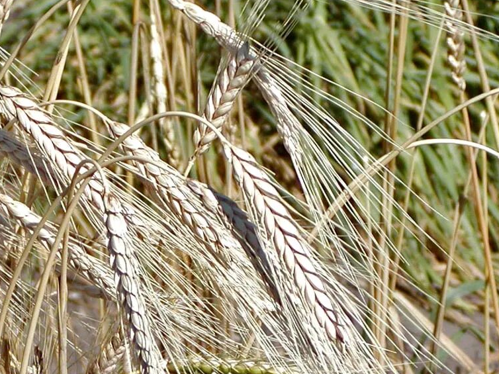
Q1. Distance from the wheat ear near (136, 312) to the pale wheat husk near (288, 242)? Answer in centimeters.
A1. 6.6

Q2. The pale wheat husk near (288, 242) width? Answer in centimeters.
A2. 1.2

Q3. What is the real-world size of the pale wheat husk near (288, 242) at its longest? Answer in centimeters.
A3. 9.1

